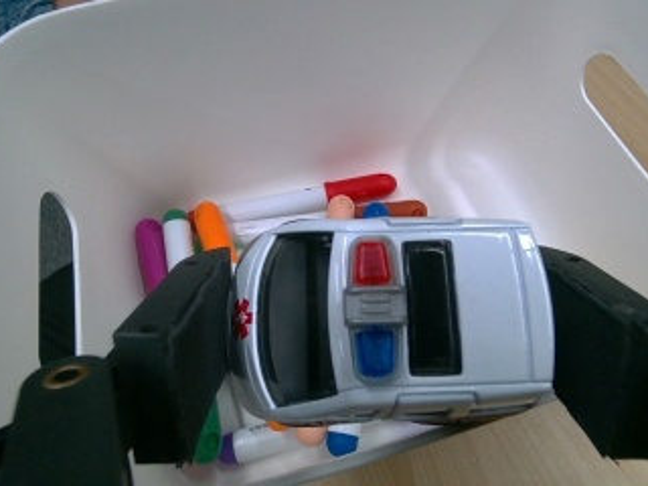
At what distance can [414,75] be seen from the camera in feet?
0.80

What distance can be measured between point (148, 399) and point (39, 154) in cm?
15.5

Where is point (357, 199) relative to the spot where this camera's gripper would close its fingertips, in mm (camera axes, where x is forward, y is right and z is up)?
(168, 9, 34)

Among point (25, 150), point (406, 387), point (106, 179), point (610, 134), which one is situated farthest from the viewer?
point (106, 179)

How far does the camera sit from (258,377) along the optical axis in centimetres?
8.1

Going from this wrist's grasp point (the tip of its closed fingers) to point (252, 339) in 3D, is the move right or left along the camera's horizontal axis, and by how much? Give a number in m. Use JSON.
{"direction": "left", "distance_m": 0.026}

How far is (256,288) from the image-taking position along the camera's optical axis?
8.5 centimetres

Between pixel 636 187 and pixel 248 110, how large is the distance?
0.19 m

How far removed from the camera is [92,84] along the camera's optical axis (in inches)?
7.59

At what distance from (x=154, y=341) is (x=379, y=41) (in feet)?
0.66

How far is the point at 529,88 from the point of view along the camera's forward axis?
0.23 meters

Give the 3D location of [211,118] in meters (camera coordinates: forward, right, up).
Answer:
(0.231, -0.058, 0.065)

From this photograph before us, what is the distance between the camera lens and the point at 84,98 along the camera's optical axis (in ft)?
0.64

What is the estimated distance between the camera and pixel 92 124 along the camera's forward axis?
0.20 meters

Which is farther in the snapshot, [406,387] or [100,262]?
[100,262]

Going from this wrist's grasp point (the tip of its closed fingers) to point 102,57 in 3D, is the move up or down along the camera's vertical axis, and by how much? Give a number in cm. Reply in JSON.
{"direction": "up", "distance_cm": 8.4}

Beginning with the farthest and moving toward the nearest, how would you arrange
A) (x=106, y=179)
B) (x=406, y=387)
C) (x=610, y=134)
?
(x=106, y=179) → (x=610, y=134) → (x=406, y=387)

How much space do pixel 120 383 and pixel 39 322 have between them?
4.38 inches

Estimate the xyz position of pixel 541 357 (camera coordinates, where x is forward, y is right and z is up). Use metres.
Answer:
(0.076, 0.038, -0.020)

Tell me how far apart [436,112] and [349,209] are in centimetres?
8.3

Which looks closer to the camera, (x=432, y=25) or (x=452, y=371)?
(x=452, y=371)

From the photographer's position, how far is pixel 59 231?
0.643 feet

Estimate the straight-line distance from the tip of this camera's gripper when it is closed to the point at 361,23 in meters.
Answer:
0.15

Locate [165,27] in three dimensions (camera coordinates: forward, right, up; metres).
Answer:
(0.186, -0.066, 0.090)

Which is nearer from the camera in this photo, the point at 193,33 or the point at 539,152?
the point at 193,33

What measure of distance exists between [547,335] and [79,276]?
17.7 cm

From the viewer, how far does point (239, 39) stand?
0.655 feet
